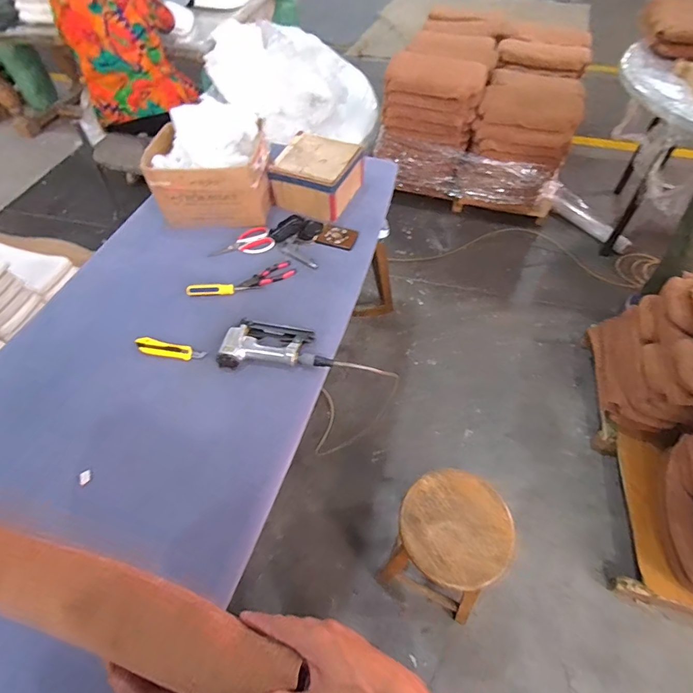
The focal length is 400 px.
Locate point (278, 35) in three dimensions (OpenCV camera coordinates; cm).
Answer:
(-37.0, -169.9, 219.9)

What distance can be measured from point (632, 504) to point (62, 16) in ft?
9.91

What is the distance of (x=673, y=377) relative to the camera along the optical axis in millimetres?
1243

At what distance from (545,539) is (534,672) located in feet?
1.27

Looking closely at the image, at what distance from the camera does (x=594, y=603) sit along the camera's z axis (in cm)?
124.0

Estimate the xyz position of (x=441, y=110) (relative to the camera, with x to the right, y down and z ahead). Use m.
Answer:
(0.447, -1.116, 1.902)

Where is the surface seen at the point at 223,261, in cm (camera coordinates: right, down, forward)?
(-34.1, -23.6, 111.5)

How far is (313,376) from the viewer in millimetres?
914

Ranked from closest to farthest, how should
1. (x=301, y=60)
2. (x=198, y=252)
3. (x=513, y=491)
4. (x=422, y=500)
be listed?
(x=422, y=500) → (x=198, y=252) → (x=513, y=491) → (x=301, y=60)

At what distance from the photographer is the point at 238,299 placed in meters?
1.04

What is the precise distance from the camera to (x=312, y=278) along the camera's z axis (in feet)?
3.49

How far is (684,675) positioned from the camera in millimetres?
1128

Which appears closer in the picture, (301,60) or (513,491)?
(513,491)

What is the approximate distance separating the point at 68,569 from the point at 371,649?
32.1cm

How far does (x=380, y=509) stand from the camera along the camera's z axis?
4.812ft

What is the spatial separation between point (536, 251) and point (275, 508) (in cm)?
183.5

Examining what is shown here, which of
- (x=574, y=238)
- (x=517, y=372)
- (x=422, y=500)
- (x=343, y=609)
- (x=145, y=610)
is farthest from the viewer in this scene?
(x=574, y=238)

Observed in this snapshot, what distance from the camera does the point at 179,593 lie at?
0.42m

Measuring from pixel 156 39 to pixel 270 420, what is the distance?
2091 mm

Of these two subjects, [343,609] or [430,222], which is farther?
[430,222]

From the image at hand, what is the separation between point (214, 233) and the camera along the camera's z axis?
3.888 ft

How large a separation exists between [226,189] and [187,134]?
0.18m

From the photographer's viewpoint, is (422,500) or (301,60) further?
(301,60)
